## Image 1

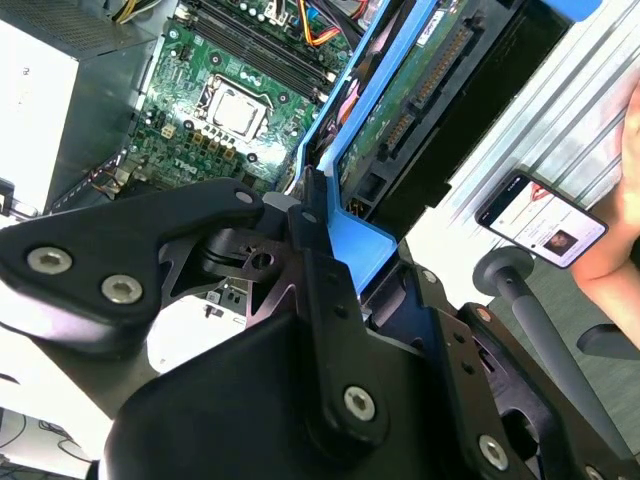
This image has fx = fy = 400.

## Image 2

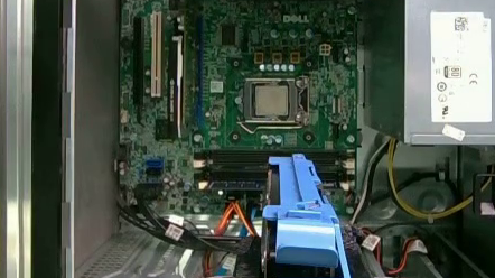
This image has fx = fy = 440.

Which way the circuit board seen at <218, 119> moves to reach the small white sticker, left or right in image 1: right.
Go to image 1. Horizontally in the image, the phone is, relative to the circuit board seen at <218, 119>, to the right.
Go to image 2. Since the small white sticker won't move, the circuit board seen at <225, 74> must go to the right in the image to meet it.
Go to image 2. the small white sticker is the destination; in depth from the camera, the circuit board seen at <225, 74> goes closer
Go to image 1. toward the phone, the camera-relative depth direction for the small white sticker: farther
